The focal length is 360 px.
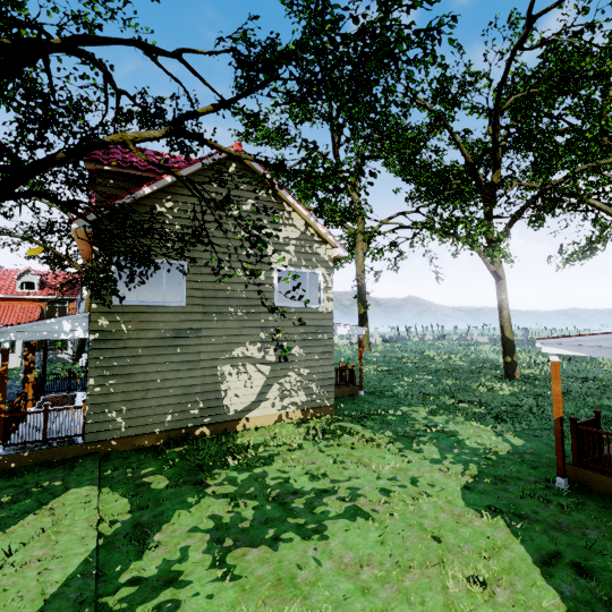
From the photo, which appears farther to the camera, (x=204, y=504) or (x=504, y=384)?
(x=504, y=384)

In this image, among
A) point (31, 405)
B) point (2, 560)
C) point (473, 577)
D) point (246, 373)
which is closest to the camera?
point (473, 577)

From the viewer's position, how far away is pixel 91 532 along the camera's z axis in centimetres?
669

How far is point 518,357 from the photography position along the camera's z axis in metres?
29.1

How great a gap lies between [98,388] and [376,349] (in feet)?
98.9

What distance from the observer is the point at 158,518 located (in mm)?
7130

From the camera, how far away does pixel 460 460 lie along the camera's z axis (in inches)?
370

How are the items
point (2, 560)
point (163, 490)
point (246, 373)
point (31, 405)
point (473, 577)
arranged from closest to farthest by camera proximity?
point (473, 577), point (2, 560), point (163, 490), point (246, 373), point (31, 405)

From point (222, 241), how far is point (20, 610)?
939 cm

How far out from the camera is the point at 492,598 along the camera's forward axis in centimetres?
490

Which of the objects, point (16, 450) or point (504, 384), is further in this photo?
point (504, 384)

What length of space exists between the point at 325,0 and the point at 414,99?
584 inches

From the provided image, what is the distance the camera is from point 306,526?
6.70m

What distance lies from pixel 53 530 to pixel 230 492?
3.07 meters

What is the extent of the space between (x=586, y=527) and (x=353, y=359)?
2439 cm

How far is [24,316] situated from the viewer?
129 feet

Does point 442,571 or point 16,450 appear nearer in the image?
point 442,571

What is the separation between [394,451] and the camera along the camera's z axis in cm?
1014

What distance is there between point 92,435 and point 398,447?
27.8 ft

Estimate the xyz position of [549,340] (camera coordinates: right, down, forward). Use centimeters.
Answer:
(546, 77, 792)

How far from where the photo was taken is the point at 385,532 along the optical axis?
6396mm

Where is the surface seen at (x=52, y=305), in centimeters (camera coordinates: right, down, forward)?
(-3059, -19, 4557)

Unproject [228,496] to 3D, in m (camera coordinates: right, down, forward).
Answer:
(-1.60, 3.95, 7.87)
